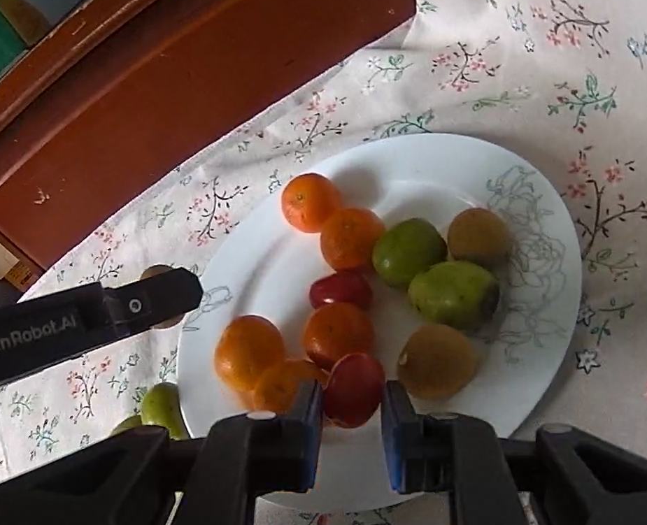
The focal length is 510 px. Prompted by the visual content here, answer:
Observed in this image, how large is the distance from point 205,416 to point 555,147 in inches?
8.73

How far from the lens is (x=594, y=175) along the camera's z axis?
0.742 ft

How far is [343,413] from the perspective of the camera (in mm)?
140

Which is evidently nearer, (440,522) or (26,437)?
(440,522)

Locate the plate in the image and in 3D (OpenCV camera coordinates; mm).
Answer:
(538,192), at (96, -32, 219)

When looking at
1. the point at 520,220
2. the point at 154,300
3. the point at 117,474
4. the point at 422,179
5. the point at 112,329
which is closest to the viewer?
the point at 117,474

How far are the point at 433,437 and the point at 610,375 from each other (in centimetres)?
11.0

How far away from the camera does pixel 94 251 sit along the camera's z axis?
1.373 ft

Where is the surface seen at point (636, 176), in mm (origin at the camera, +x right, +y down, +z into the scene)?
(147, -41, 212)

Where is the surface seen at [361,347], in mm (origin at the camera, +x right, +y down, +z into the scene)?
(16, 35, 211)

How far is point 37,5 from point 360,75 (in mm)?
256

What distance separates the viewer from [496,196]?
0.235 m

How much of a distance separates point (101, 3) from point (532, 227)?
0.295 metres

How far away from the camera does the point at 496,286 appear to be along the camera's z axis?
0.634 ft

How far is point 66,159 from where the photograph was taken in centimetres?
37.4

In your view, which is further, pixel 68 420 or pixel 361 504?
pixel 68 420

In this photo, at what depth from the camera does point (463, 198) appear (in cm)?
25.0

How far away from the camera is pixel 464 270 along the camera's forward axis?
0.646ft
